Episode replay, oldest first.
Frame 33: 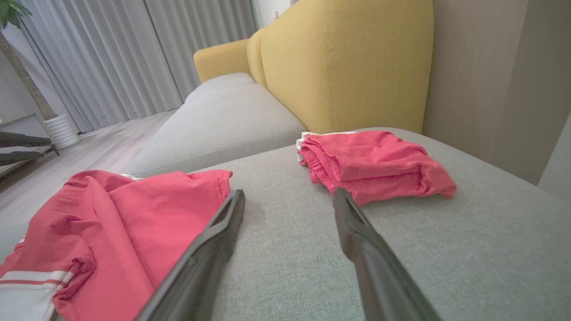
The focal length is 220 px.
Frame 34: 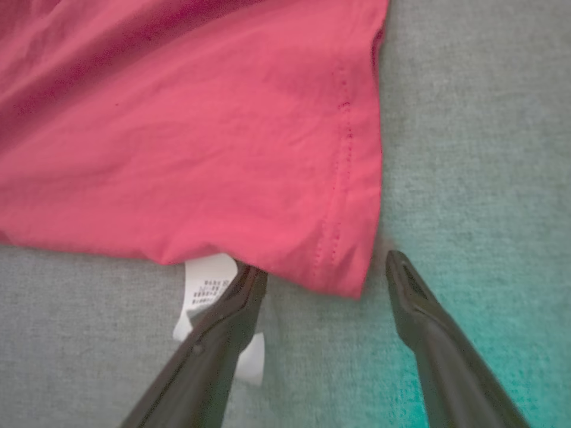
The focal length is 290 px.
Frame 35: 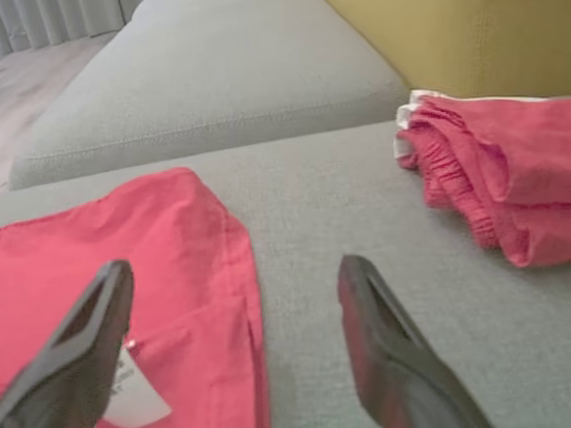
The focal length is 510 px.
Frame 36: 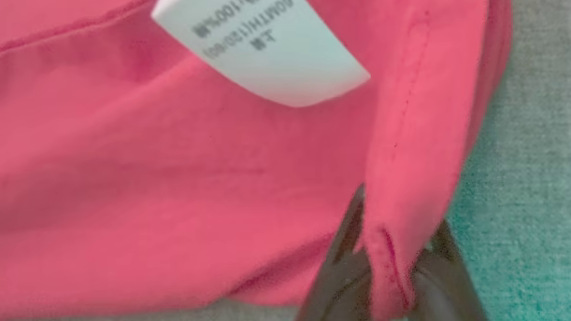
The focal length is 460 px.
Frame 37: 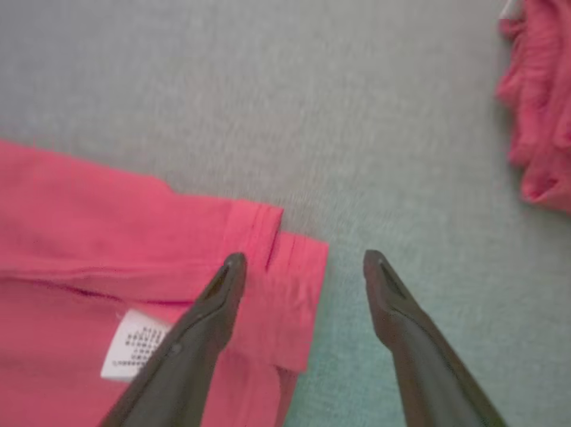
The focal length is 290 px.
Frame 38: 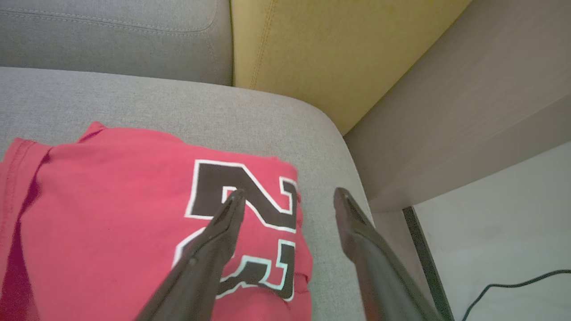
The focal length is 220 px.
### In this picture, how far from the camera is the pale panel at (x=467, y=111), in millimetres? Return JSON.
{"estimate_mm": 344}

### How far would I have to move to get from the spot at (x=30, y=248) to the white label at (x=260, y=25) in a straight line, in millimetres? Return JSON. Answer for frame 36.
{"estimate_mm": 89}

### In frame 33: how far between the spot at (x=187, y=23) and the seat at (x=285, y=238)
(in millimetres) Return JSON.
{"estimate_mm": 3895}

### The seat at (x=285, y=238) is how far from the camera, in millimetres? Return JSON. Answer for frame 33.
{"estimate_mm": 226}

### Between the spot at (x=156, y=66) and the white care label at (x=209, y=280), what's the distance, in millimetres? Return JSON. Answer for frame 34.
{"estimate_mm": 124}

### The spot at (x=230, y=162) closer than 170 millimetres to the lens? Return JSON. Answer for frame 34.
{"estimate": true}

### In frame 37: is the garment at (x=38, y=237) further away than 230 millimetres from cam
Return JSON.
{"estimate": false}

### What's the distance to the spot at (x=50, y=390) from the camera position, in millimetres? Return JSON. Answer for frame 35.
{"estimate_mm": 71}

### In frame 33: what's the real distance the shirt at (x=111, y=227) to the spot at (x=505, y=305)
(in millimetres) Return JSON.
{"estimate_mm": 379}

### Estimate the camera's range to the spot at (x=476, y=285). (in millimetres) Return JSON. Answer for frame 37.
{"estimate_mm": 145}

